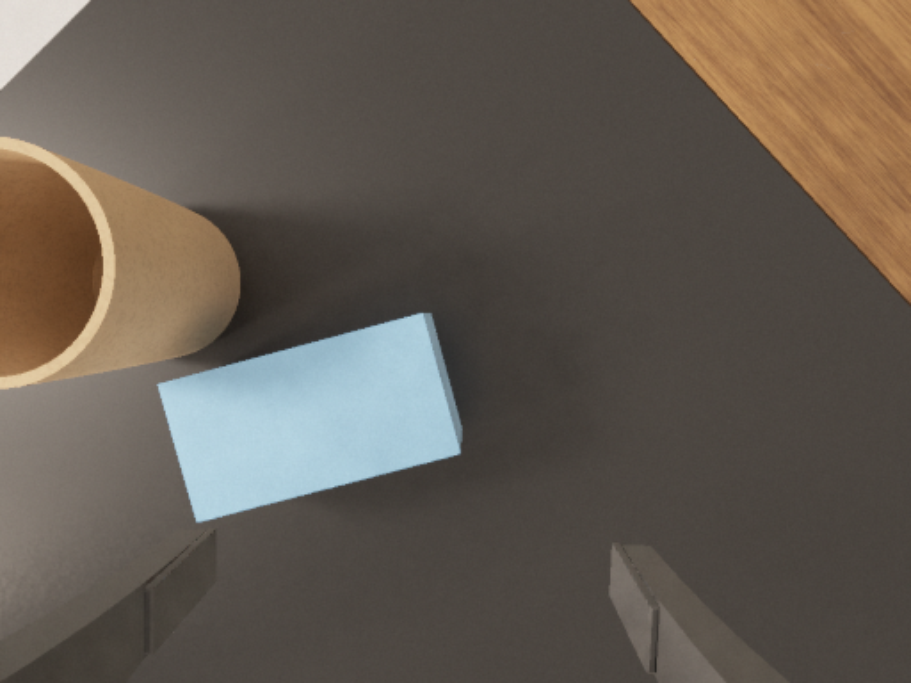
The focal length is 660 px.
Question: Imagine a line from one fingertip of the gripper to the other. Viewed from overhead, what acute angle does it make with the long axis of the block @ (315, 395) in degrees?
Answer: 17

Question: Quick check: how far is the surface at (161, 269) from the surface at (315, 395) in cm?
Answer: 6.7

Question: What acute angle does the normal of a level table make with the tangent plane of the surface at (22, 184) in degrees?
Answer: 1

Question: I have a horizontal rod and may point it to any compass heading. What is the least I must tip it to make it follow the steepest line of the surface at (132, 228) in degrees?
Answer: 90

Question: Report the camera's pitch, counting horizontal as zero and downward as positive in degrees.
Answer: 87

